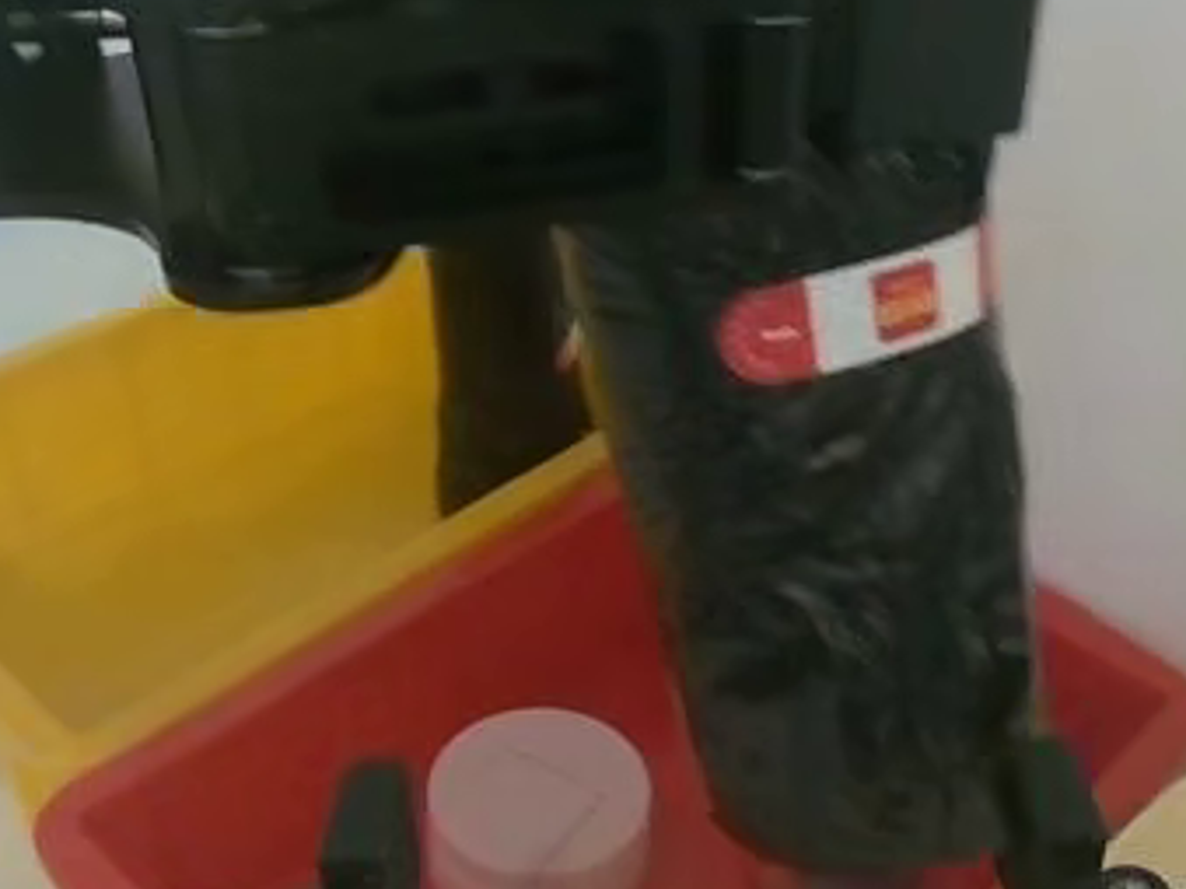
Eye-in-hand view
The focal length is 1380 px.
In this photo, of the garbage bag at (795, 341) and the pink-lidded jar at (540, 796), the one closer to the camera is the garbage bag.
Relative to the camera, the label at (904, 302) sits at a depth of 15.2 cm.
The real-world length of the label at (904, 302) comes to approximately 3.2 cm.
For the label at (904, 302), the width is 1.1 cm.
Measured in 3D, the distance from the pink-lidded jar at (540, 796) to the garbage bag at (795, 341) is 17.4 cm.
